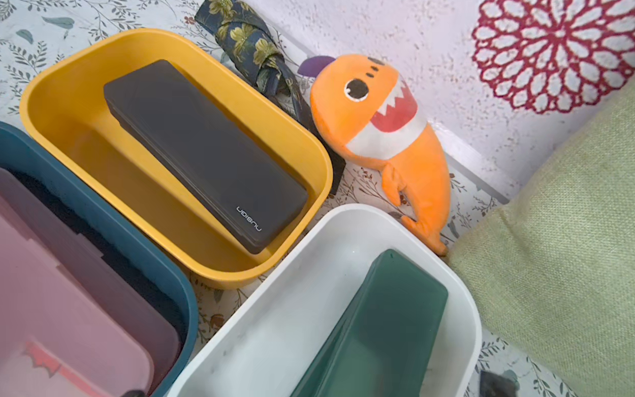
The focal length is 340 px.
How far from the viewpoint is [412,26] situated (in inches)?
17.80

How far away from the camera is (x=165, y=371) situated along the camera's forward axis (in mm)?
236

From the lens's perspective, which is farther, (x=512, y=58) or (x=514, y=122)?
(x=514, y=122)

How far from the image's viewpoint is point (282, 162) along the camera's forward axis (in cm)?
36.6

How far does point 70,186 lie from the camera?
0.25m

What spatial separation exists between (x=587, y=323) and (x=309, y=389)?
238 mm

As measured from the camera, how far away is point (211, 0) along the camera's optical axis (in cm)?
45.4

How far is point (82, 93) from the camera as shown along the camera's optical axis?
0.32 metres

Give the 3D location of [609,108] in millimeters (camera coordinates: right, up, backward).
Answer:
(248, 71, -296)

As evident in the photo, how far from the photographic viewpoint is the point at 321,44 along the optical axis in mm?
531

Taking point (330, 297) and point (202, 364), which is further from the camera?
point (330, 297)

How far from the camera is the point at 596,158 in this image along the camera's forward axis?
0.929 feet

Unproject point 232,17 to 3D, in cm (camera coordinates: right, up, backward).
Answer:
(-10.3, 20.3, -42.3)

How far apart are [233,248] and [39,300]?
0.486 feet

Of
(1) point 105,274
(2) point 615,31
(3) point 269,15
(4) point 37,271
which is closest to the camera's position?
(4) point 37,271

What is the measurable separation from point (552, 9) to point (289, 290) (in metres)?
0.38

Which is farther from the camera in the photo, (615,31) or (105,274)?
(615,31)

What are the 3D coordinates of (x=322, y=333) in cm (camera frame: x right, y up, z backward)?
(0.4, -11.6, -30.9)

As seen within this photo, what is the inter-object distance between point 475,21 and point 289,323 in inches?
15.01

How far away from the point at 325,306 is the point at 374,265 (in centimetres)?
6.1

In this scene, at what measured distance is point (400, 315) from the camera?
284 millimetres

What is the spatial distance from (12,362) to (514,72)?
0.52 m

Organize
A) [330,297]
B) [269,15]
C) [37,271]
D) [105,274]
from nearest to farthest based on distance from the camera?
1. [37,271]
2. [105,274]
3. [330,297]
4. [269,15]
